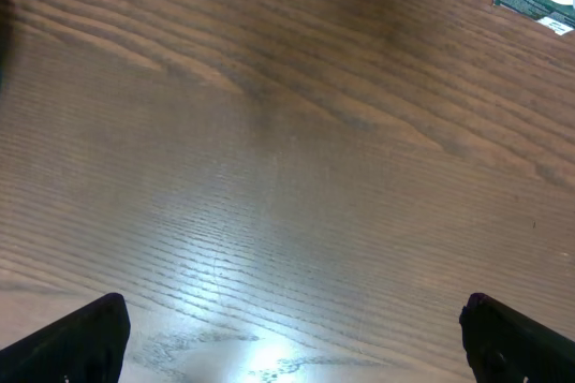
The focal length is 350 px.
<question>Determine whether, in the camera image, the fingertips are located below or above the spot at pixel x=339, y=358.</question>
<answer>Above</answer>
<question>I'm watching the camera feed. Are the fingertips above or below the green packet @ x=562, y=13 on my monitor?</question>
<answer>Below</answer>
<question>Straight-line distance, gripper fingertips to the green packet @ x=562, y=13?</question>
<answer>Approximately 29.6 centimetres</answer>
